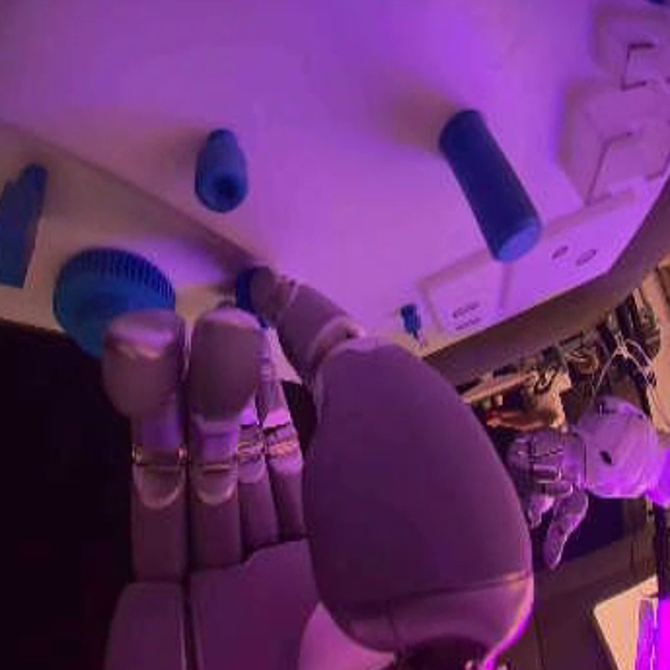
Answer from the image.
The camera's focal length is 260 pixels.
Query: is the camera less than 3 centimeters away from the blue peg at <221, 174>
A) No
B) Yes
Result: A) No
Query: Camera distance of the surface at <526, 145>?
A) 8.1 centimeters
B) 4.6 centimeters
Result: A) 8.1 centimeters
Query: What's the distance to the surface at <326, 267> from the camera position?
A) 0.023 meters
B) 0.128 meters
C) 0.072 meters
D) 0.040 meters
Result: B) 0.128 meters
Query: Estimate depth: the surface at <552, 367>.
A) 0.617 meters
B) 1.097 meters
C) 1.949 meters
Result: B) 1.097 meters
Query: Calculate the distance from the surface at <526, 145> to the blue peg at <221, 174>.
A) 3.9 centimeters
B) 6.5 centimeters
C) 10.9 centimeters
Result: C) 10.9 centimeters
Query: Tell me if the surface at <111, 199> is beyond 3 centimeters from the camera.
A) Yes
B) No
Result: A) Yes
